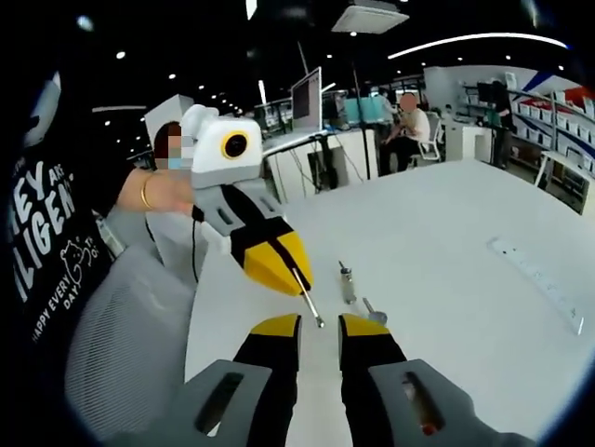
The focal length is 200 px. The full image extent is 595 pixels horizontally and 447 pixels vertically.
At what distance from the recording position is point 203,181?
15.8 cm

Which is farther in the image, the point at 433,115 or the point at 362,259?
the point at 433,115

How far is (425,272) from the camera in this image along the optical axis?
273 mm

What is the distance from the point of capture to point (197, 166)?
0.473 ft

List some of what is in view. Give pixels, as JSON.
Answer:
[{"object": "cotter pin", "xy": [308, 295]}]

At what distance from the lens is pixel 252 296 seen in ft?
1.01

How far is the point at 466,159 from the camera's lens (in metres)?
0.70

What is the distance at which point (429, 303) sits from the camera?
225mm

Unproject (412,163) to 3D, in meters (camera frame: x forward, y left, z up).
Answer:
(2.184, -1.300, 0.816)

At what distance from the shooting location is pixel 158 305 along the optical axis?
0.840 feet

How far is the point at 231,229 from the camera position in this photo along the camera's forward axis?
14.6 cm

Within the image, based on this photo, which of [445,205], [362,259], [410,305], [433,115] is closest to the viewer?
[410,305]

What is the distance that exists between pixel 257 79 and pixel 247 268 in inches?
209.89

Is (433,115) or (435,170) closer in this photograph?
(435,170)

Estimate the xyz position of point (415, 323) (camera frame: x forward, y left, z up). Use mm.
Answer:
(207, -135, -123)

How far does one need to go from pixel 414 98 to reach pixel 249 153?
2.58 metres

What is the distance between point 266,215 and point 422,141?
100.58 inches

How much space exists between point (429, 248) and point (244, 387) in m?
0.36
